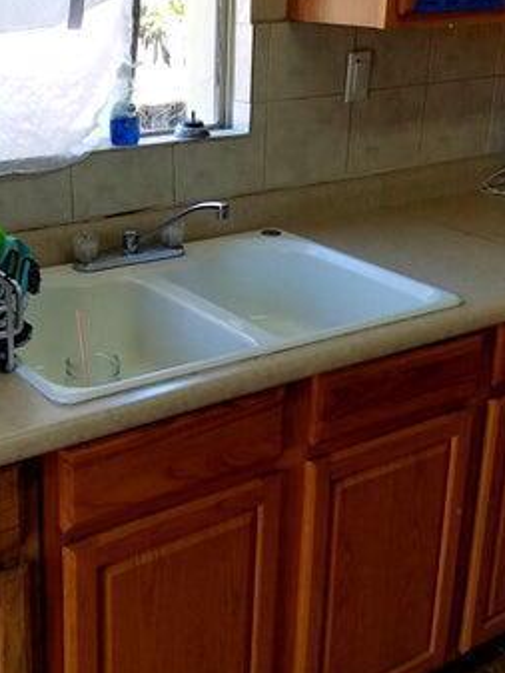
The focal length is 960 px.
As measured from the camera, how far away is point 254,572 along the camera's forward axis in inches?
62.1

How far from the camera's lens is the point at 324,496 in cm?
162

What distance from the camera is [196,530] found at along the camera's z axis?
1467 mm

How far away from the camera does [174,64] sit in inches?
79.3

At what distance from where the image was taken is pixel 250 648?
1.63 m

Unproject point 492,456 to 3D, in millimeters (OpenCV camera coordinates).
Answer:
(455, 228, 1878)

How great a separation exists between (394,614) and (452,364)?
0.49 m

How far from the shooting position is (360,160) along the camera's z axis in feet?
7.41

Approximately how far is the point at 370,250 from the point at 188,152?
429mm

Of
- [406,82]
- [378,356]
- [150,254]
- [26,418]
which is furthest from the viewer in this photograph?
[406,82]

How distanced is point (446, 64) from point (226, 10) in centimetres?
62

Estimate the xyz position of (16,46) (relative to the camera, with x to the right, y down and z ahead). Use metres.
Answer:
(-0.42, -0.52, 1.69)

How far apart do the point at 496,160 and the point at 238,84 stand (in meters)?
0.84

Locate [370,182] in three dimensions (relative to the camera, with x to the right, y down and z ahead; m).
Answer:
(0.28, -0.37, 2.29)

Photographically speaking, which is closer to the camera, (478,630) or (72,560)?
(72,560)

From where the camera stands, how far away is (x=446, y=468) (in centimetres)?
181

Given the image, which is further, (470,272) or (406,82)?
(406,82)

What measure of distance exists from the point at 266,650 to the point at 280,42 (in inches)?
47.7

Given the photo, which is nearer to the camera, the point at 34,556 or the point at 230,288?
the point at 34,556

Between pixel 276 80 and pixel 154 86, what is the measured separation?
0.86 ft

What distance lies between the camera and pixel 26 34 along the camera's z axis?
1691mm

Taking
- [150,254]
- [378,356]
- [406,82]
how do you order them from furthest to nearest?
[406,82] → [150,254] → [378,356]

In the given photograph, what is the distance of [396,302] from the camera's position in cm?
184
